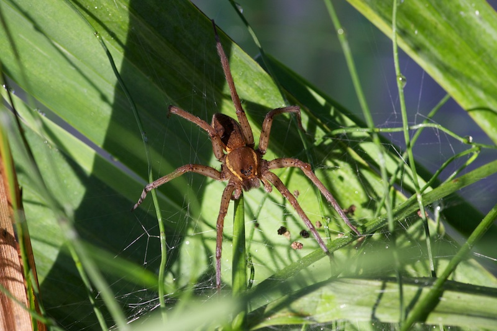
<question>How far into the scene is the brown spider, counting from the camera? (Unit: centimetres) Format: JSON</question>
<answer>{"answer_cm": 12.3}</answer>
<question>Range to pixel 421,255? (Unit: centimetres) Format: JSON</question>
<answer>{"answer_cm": 11.2}</answer>
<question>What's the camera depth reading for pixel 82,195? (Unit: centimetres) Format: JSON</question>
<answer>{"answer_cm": 11.2}</answer>
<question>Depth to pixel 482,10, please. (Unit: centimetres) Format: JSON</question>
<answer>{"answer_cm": 10.2}</answer>
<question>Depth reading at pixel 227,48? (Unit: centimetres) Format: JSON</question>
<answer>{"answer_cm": 11.0}</answer>
